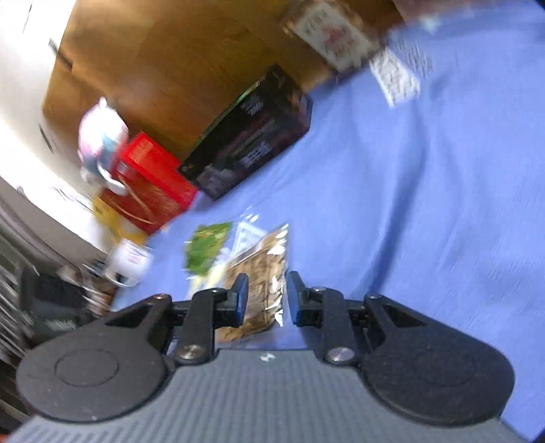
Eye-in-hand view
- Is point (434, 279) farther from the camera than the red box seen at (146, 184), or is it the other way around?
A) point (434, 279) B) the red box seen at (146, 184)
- B
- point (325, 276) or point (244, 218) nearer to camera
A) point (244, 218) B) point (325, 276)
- B
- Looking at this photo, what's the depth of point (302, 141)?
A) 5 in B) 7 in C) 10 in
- C
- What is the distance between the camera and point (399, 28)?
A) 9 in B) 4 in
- A
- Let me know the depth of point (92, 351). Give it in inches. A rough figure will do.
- 2 in
